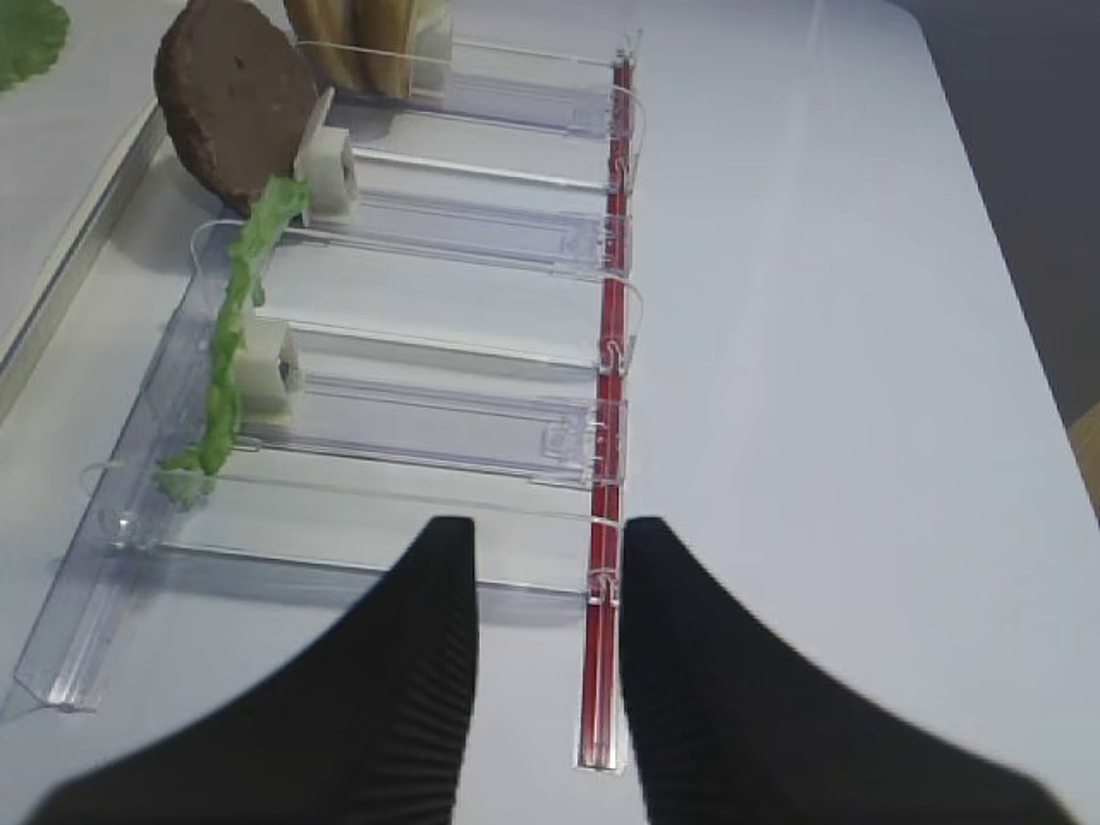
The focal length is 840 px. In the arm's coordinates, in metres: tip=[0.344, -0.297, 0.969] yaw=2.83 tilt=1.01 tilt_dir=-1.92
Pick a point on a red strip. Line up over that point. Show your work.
Red strip: pixel (602, 657)
Where the gripper would land: (520, 792)
Offset right in the image ≈ 0.027 m
Offset up in the image ≈ 0.042 m
Image right, in the arm's axes = (cos(yaw), sin(yaw)) = (cos(2.83), sin(2.83)) = (-0.952, 0.307)
Image up, in the arm's axes = (-sin(yaw), cos(yaw)) = (-0.307, -0.952)
Move = offset right * image right + offset up * image up = 0.027 * (-0.952, 0.307) + 0.042 * (-0.307, -0.952) = (-0.039, -0.032) m
New position = tip + move = (0.344, -0.297) + (-0.039, -0.032) = (0.305, -0.329) m
Distance to move = sqrt((-0.039)^2 + (-0.032)^2) = 0.050 m
Already lined up (within 0.02 m)? 0.050 >= 0.02, so no
